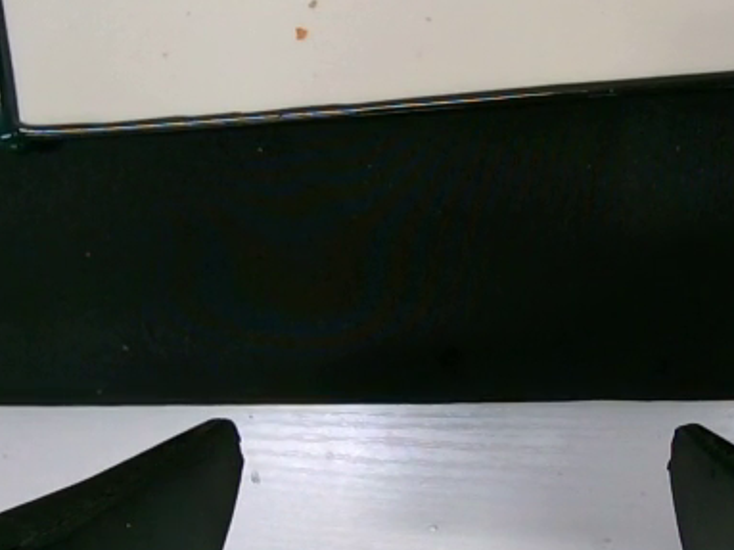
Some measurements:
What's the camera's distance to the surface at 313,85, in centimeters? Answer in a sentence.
From the viewpoint of this photo, the surface at 313,85 is 16.4 cm away.

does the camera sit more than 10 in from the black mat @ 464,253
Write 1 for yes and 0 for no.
0

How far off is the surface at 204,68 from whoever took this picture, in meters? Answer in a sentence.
From the viewpoint of this photo, the surface at 204,68 is 0.169 m away.

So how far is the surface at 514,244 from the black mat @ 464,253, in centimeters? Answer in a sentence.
The distance of the surface at 514,244 from the black mat @ 464,253 is about 1.2 cm.

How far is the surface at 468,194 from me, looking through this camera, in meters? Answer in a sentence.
The camera is separated from the surface at 468,194 by 0.169 m.

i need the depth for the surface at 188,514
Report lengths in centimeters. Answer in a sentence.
Measured from the camera, the surface at 188,514 is 12.9 cm away.

